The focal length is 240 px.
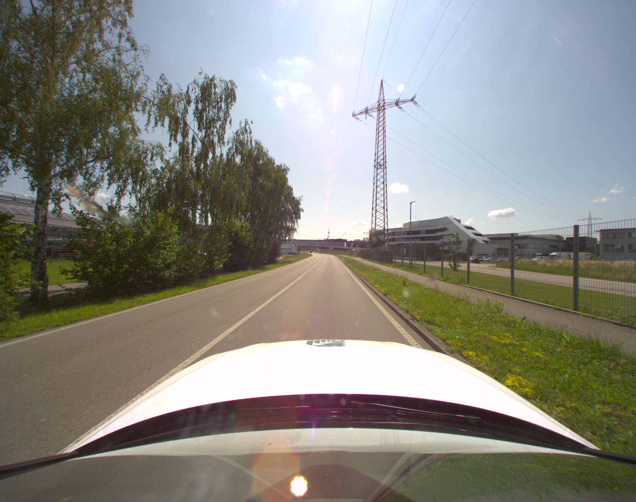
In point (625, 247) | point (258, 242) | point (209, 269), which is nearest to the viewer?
point (625, 247)

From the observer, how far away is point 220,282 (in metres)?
12.0

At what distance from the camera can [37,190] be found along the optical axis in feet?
26.0

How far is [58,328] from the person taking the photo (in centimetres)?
484

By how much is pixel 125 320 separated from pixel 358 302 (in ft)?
18.9

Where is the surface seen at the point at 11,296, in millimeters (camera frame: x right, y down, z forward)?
(-6213, 924, 4759)

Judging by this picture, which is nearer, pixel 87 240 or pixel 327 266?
pixel 87 240

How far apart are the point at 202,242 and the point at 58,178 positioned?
703cm

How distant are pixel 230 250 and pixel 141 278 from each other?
964 cm

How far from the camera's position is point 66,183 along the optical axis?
7458mm

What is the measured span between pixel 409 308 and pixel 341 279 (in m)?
7.43

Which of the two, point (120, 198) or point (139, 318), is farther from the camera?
point (120, 198)

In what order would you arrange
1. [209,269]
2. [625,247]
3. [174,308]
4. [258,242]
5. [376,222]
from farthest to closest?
[376,222]
[258,242]
[209,269]
[174,308]
[625,247]

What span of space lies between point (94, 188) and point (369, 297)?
10468 millimetres

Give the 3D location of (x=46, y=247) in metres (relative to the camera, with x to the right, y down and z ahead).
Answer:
(-8.54, -0.06, 7.35)

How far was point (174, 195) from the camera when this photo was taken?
12.7m

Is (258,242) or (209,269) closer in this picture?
(209,269)

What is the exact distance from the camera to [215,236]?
51.6ft

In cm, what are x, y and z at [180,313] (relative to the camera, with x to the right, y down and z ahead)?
(-353, 159, 593)

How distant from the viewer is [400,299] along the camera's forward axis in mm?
6605

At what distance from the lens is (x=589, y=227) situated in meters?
5.44

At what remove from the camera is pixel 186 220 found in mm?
14380

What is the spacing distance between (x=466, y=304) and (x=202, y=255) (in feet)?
46.5
